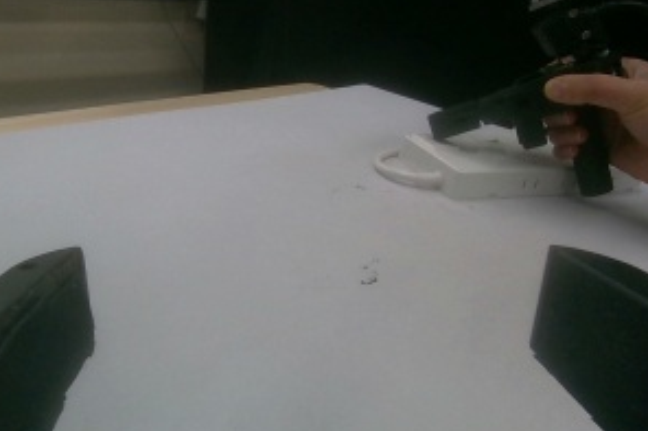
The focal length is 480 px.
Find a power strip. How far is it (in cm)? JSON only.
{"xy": [476, 167], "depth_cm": 38.3}
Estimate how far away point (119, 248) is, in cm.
26.8
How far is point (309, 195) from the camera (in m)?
0.358
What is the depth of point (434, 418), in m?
0.188
